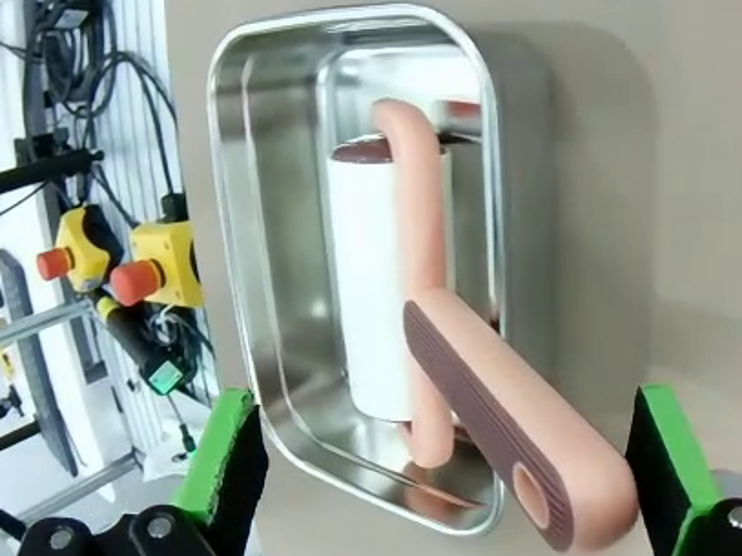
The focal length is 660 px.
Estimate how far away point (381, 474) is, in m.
0.258
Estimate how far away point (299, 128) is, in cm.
27.3
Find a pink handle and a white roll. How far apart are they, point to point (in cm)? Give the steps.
Pink handle: at (400, 121), depth ≈ 20.3 cm
White roll: at (363, 226), depth ≈ 22.6 cm
Difference across the image ≈ 3.6 cm
Depth difference = 22.6 − 20.3 = 2.3 cm
Total distance = √(difference across the image² + depth difference²) = √(3.6² + 2.3²) = 4.3 cm
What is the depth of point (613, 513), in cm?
11.8
